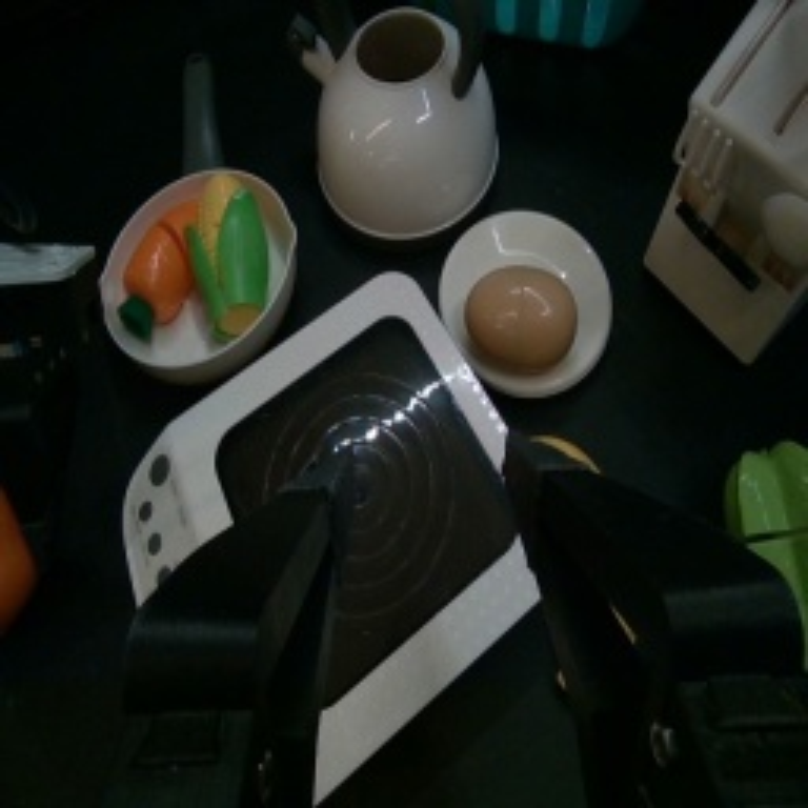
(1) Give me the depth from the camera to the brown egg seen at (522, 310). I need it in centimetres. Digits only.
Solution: 23.3
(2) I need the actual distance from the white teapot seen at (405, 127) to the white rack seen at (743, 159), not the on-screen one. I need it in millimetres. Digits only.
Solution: 152
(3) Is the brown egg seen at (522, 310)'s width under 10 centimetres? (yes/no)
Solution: yes
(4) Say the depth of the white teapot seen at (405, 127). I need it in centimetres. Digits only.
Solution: 25.9
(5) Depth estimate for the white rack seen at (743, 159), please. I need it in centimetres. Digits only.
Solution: 18.7
